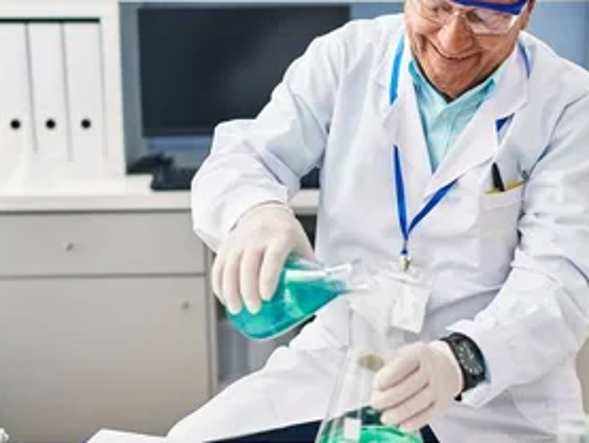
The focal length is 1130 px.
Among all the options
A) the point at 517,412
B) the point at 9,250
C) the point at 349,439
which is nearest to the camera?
the point at 349,439

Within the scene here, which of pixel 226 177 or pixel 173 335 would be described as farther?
pixel 173 335

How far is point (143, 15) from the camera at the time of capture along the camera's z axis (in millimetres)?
2996

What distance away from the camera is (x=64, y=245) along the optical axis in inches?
109

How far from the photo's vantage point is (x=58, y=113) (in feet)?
9.45

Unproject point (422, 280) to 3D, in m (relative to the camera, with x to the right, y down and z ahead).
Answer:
(0.19, 0.09, 1.69)

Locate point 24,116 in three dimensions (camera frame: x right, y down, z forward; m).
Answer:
(-0.67, -0.26, 2.88)

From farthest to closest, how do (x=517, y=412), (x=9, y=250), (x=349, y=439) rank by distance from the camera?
(x=9, y=250) → (x=517, y=412) → (x=349, y=439)

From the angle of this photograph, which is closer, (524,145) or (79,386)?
(524,145)

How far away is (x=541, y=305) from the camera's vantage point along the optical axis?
59.2 inches

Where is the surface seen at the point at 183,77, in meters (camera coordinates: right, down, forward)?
(-0.29, -0.38, 3.03)

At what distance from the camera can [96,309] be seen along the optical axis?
282cm

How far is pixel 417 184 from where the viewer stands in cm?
174

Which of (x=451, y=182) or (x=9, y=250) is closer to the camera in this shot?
(x=451, y=182)

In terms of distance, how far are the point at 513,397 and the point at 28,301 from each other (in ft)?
4.95

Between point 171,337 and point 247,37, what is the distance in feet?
2.66

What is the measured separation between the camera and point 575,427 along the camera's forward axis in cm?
96

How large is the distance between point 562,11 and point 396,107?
1.56 m

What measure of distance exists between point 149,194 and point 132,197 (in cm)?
4

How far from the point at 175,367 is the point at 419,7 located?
151 cm

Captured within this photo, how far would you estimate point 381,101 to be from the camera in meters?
1.79

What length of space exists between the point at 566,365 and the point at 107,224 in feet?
4.60

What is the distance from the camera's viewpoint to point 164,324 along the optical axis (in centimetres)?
283
